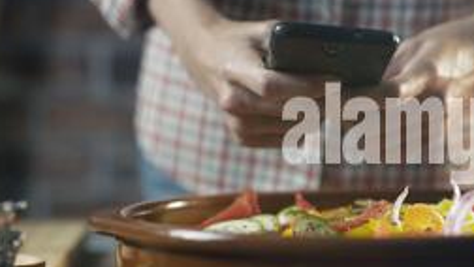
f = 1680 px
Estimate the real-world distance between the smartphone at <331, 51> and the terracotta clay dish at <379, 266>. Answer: 0.180 meters.
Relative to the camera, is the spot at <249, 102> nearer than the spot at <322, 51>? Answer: No.
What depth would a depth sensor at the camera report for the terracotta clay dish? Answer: 0.946 meters.
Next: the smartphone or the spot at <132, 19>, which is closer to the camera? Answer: The smartphone.
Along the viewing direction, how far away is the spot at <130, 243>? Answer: 1.032 meters.
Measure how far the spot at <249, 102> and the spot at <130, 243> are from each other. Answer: 0.243 meters.
